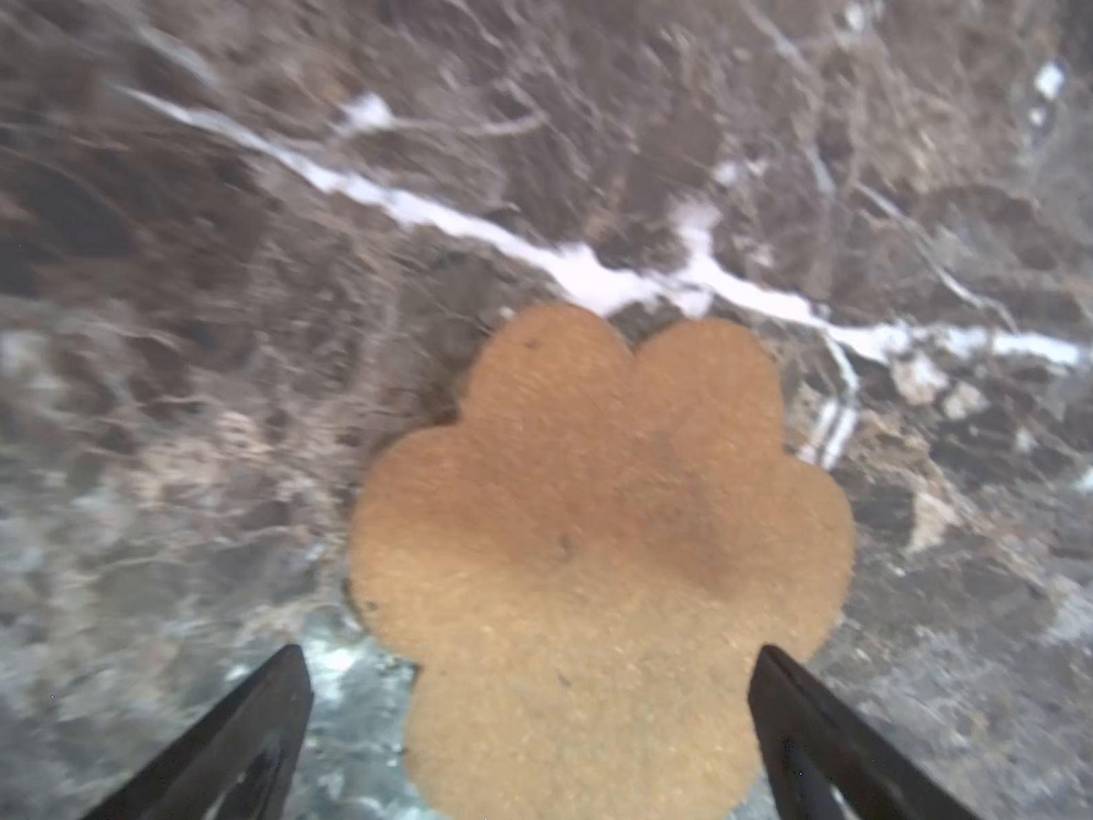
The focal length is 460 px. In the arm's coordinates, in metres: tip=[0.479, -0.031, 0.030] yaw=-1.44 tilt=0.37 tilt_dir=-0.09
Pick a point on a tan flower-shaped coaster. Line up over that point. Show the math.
Tan flower-shaped coaster: at (596, 554)
Spot straight below the gripper: (517, 637)
Error right in the image ≈ 0.019 m
Error up in the image ≈ 0.019 m
Image right, in the arm's axes = (cos(yaw), sin(yaw)) = (cos(-1.44), sin(-1.44)) = (0.130, -0.991)
Image up, in the arm's axes = (-sin(yaw), cos(yaw)) = (0.991, 0.130)
Move = error right · image right + error up · image up = 0.019 · (0.130, -0.991) + 0.019 · (0.991, 0.130) = (0.021, -0.016) m
Target = tip + move = (0.479, -0.031) + (0.021, -0.016) = (0.500, -0.047) m
Distance to move = √(0.021² + (-0.016)²) = 0.026 m
Already lined up (within 0.02 m)? 0.026 ≥ 0.02, so no
